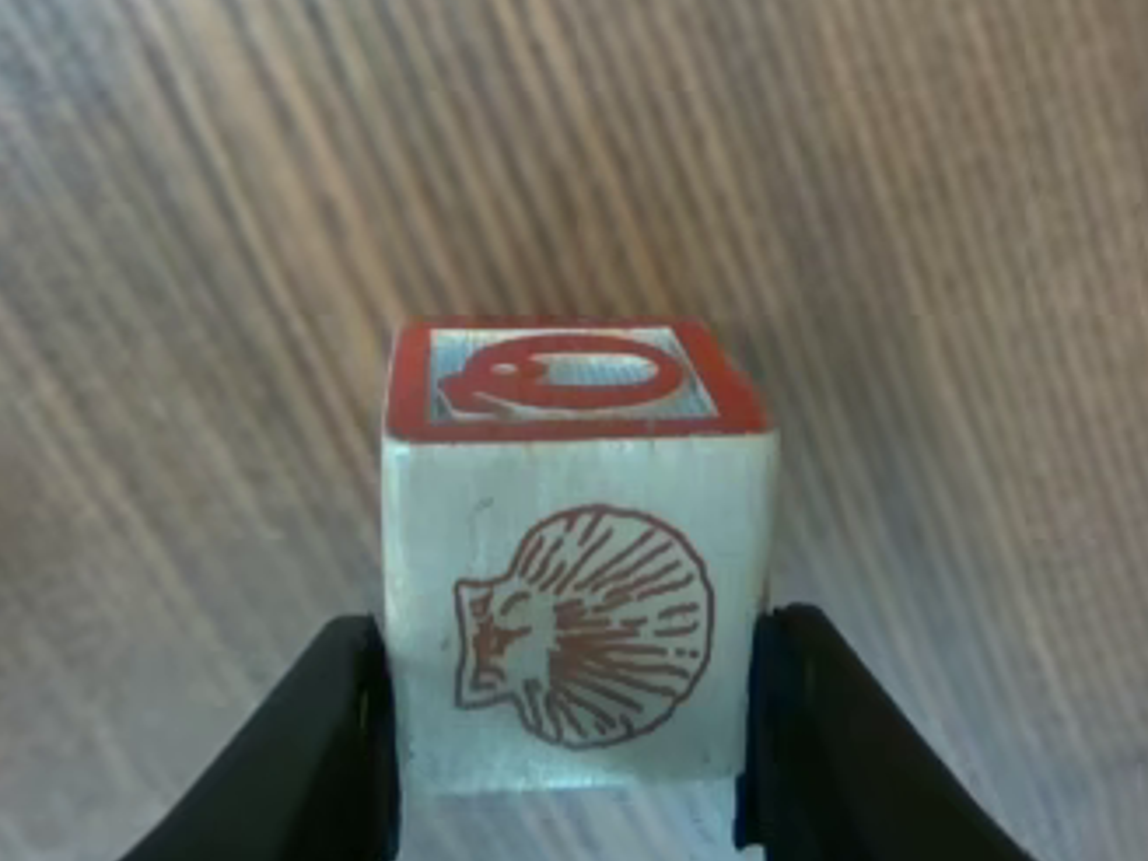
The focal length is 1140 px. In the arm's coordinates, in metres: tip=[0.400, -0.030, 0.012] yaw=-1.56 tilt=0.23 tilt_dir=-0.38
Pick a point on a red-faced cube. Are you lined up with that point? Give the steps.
Red-faced cube: pixel (582, 446)
Where the gripper would land: (570, 676)
Offset right in the image ~ 0.000 m
Offset up in the image ~ 0.023 m
Image right, in the arm's axes = (cos(yaw), sin(yaw)) = (cos(-1.56), sin(-1.56)) = (0.011, -1.000)
Image up, in the arm's axes = (-sin(yaw), cos(yaw)) = (1.000, 0.011)
Move = offset right * image right + offset up * image up = 0.000 * (0.011, -1.000) + 0.023 * (1.000, 0.011) = (0.023, 0.000) m
Target = tip + move = (0.400, -0.030) + (0.023, 0.000) = (0.423, -0.030) m
Length of the move = sqrt(0.023**2 + 0.000**2) = 0.023 m
Lined up (within 0.02 m)? 0.023 >= 0.02, so no
